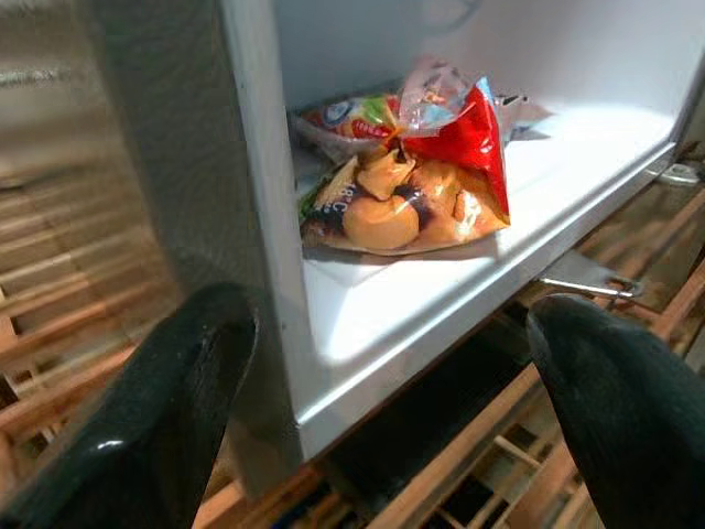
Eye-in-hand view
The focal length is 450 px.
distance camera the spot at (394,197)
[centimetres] 20.2
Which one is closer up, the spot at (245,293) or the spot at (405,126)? spot at (245,293)
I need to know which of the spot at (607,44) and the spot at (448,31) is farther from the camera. spot at (448,31)
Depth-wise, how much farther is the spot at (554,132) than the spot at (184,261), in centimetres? 25.5
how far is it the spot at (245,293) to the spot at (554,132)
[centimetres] 33.1
